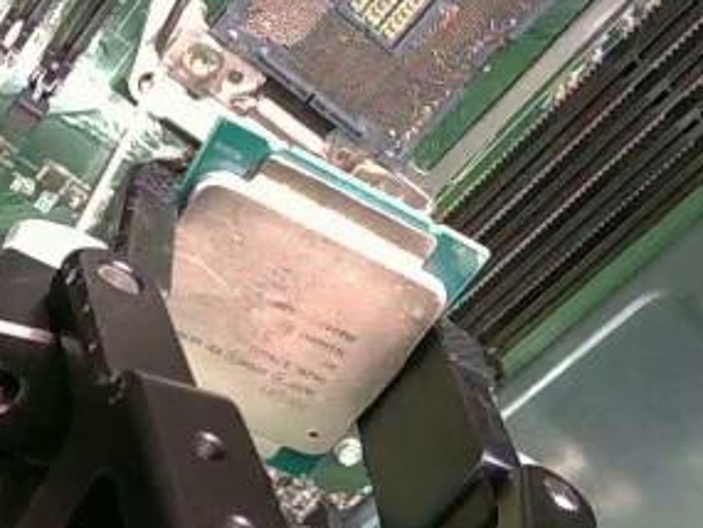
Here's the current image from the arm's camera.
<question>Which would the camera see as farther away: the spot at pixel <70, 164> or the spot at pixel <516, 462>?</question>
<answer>the spot at pixel <70, 164></answer>
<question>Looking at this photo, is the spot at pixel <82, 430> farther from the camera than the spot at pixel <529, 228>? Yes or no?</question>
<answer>no</answer>
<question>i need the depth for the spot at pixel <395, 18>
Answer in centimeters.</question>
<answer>about 20.4cm</answer>
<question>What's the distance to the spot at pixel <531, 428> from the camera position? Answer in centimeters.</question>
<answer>about 24.6cm</answer>
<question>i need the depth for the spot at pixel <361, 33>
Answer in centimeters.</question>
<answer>about 20.5cm</answer>
